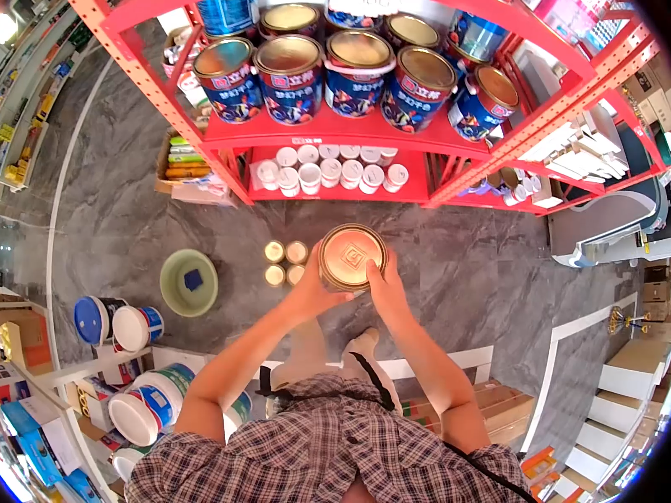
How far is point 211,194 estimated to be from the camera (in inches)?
49.24

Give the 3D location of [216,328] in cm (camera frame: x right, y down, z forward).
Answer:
(-70.6, 46.6, 137.4)

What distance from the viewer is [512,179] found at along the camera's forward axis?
132.0 centimetres

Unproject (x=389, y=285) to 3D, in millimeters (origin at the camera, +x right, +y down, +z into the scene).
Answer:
(85, 53, 392)

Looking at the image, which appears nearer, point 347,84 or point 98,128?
point 347,84

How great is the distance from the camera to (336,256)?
1.382 ft

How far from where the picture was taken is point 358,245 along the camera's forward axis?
1.414ft

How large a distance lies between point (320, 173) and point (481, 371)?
174.6 cm

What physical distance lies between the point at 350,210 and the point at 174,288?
117.9 cm

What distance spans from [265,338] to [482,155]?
38.98 inches

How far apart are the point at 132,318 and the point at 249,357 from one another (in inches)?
48.44

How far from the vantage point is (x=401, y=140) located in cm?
119.8

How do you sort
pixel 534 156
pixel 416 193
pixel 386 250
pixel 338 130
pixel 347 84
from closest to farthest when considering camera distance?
pixel 386 250
pixel 347 84
pixel 534 156
pixel 338 130
pixel 416 193

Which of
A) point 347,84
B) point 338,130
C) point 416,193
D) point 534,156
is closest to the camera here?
point 347,84

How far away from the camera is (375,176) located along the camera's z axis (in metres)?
1.226

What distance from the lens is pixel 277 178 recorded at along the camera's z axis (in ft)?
3.866

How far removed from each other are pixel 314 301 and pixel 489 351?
1763mm

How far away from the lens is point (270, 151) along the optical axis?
1.364 metres

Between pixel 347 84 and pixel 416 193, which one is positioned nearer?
pixel 347 84

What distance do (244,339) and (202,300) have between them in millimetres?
1212

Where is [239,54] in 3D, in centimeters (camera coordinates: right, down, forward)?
(-28.1, -60.0, 57.0)

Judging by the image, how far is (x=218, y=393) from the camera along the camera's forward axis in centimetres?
32.9

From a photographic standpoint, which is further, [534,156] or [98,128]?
[98,128]
